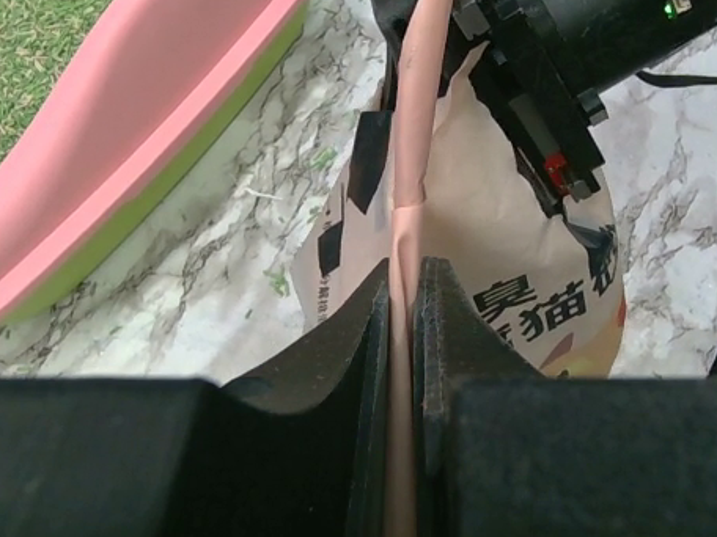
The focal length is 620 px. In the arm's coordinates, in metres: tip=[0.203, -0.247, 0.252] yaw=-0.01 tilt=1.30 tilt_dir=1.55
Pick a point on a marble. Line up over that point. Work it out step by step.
Marble: at (192, 297)
Where the gripper would land: (411, 271)
Offset right in the picture ≈ -0.134 m
Offset up in the picture ≈ 0.056 m (measured parallel to the ground, though from here the point appears below the landing spot)
Picture right, in the arm's axes = (cos(yaw), sin(yaw)) = (cos(-0.01), sin(-0.01)) = (1.000, -0.010)
Picture up, in the arm's axes = (-sin(yaw), cos(yaw)) = (0.010, 1.000)
Move = offset right · picture right + offset up · picture up = -0.134 · (1.000, -0.010) + 0.056 · (0.010, 1.000) = (-0.133, 0.057) m
Goal = tip + move = (0.203, -0.247) + (-0.133, 0.057) = (0.070, -0.190) m
Length of the move = √((-0.133)² + 0.057²) = 0.145 m
Already lined up (within 0.02 m)? 0.145 ≥ 0.02, so no
